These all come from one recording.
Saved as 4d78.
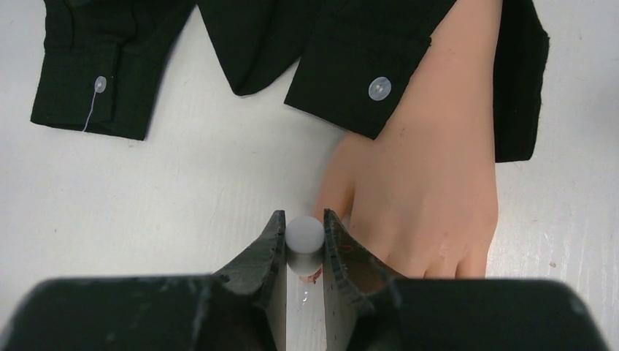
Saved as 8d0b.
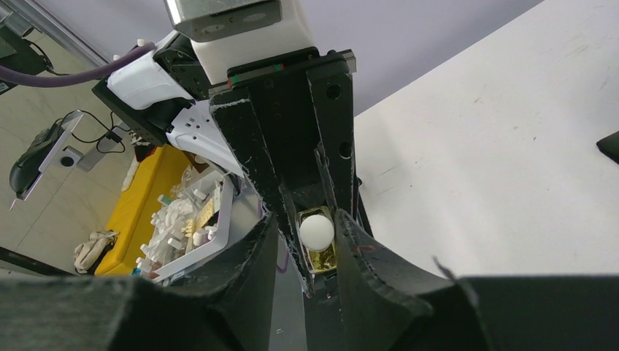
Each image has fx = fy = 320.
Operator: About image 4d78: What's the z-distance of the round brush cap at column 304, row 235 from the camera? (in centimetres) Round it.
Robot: The depth of the round brush cap at column 304, row 235 is 12 cm.
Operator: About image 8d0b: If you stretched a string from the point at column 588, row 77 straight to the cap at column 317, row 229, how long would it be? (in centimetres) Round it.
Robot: The segment joining the point at column 588, row 77 and the cap at column 317, row 229 has a length of 54 cm.
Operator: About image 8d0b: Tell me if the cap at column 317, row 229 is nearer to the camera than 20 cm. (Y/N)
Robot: Y
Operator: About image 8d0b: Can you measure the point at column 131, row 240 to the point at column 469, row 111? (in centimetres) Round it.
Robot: From the point at column 131, row 240 to the point at column 469, row 111 it is 225 cm.
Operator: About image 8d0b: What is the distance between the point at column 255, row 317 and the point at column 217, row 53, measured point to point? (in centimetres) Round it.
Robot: The segment joining the point at column 255, row 317 and the point at column 217, row 53 has a length of 13 cm.
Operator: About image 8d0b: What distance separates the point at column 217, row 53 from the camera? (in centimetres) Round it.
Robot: Relative to the camera, the point at column 217, row 53 sits at a depth of 16 cm.
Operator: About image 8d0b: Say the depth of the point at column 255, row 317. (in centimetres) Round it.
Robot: The point at column 255, row 317 appears at a camera distance of 7 cm.
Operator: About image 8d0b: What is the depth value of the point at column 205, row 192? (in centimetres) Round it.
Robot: The distance between the lens and the point at column 205, row 192 is 85 cm.
